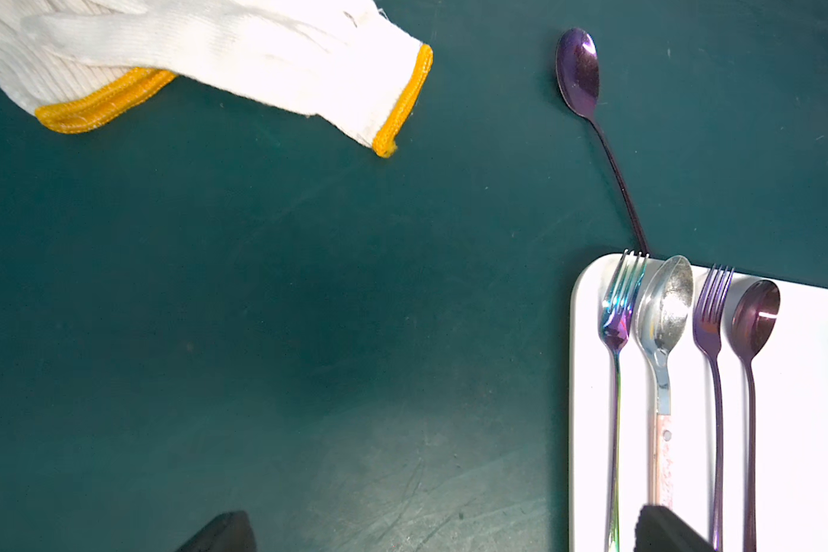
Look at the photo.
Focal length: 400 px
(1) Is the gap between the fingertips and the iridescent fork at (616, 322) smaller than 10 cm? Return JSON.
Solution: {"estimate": false}
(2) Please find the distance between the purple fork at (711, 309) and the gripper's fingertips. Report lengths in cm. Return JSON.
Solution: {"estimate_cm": 26.5}
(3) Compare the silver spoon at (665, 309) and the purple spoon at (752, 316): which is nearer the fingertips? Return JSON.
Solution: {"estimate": "silver spoon"}
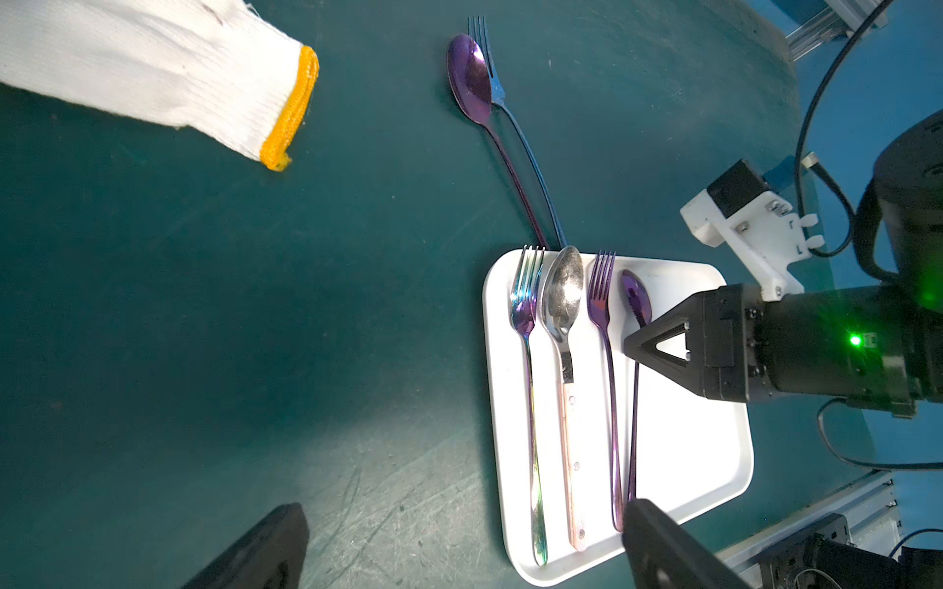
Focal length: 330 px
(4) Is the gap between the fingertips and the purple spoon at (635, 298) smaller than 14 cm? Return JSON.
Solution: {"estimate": false}
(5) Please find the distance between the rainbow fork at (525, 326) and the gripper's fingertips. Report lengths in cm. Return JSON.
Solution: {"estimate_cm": 15.7}
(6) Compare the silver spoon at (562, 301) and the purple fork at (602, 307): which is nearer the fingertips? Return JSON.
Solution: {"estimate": "silver spoon"}
